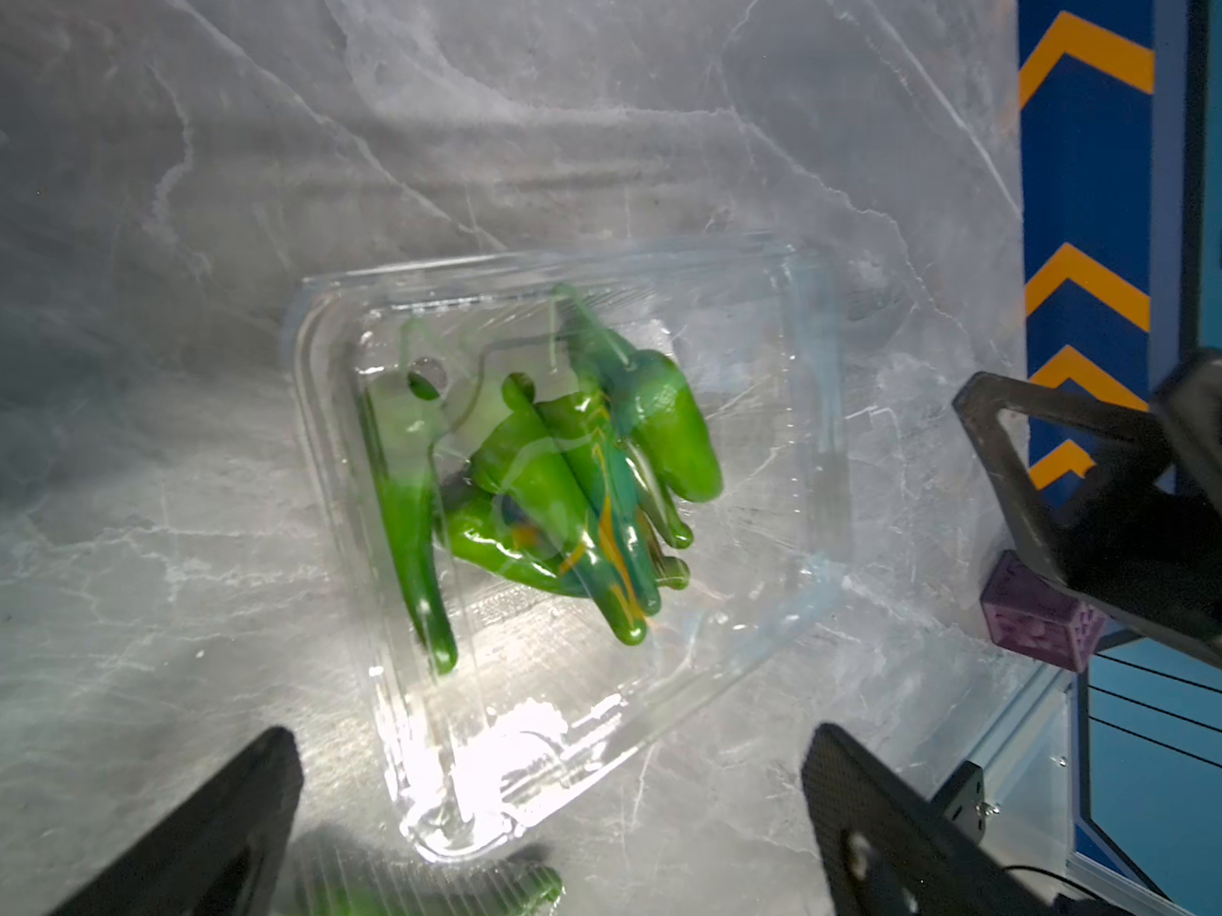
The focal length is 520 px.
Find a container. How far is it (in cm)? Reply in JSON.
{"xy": [502, 733], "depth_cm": 20.7}
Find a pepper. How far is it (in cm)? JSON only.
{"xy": [658, 416], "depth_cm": 15.2}
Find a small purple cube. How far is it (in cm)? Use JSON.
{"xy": [1041, 624], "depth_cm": 38.8}
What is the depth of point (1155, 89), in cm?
38.8
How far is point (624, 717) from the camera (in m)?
0.238
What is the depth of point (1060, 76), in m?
0.426
